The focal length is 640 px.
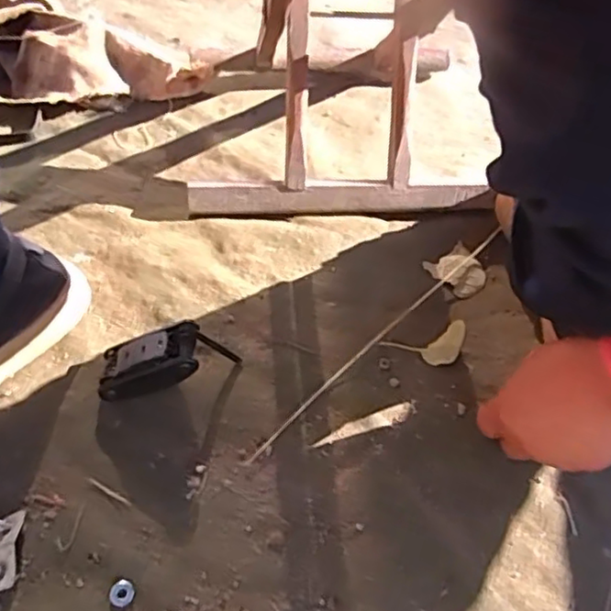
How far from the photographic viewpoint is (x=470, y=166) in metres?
0.74

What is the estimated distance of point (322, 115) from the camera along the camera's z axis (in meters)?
0.74

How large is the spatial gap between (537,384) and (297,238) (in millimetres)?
276

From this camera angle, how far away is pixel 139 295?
0.59m

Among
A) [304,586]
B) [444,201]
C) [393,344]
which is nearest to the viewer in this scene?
[304,586]

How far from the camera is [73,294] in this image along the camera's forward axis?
54.7 centimetres

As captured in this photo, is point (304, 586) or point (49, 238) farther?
point (49, 238)

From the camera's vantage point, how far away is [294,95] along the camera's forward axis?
0.61 metres

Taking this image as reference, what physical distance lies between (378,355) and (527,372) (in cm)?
13.9

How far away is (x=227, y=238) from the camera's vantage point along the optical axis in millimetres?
625

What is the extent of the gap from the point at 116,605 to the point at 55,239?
0.34m

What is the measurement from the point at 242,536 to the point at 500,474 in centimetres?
20.1

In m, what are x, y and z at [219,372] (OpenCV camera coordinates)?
(-0.073, 0.054, 0.543)

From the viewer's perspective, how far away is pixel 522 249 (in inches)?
20.21

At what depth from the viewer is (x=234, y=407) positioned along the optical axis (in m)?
0.52

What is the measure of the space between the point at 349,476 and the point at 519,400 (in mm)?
139

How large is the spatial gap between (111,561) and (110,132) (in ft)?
1.51

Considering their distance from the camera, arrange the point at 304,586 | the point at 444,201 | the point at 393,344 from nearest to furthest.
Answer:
the point at 304,586 < the point at 393,344 < the point at 444,201

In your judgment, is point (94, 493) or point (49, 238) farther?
point (49, 238)

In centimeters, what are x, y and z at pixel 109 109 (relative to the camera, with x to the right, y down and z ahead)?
(-22.9, -23.1, 73.2)

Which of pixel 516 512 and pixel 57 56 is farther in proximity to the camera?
pixel 57 56

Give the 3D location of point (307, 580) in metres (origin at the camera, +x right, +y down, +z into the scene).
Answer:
(0.001, 0.186, 0.453)

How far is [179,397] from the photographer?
0.52 metres
